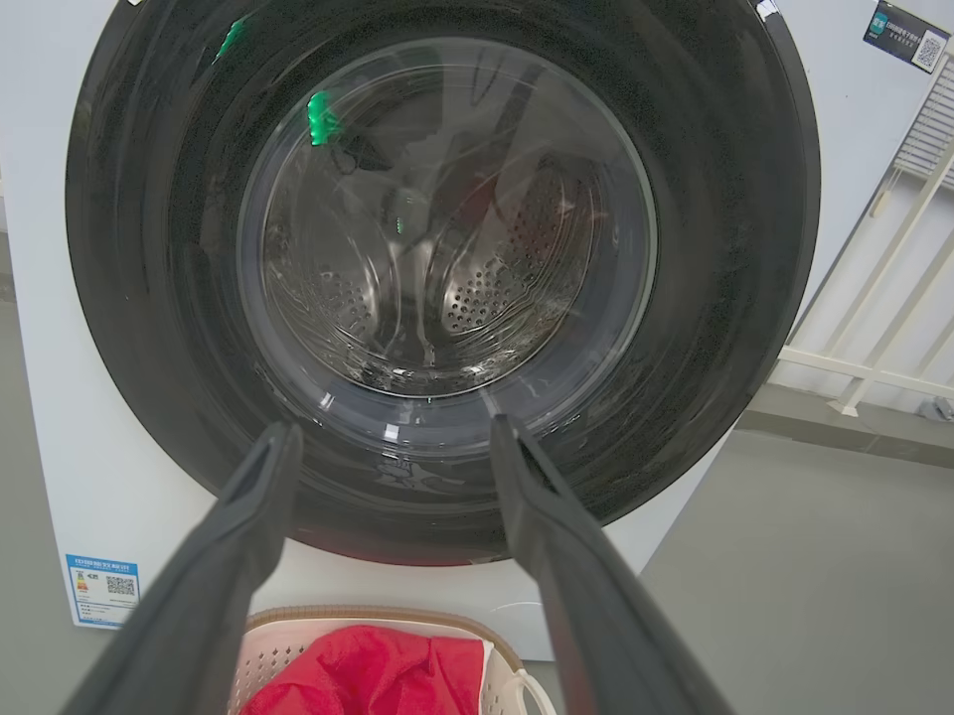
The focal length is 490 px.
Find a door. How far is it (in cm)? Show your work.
Location: (718, 249)
Opposite edges: (75, 283), (805, 283)
Apparent span = 805 - 75 = 730 px
Real span ≈ 44.5 cm
Depth = focal length · real span / apparent span = 490 · 44.5 / 730 = 29.9 cm
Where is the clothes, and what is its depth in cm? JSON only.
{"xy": [371, 675], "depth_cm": 39.9}
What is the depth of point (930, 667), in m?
0.661
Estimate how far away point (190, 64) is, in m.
0.240
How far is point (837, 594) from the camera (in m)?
0.763
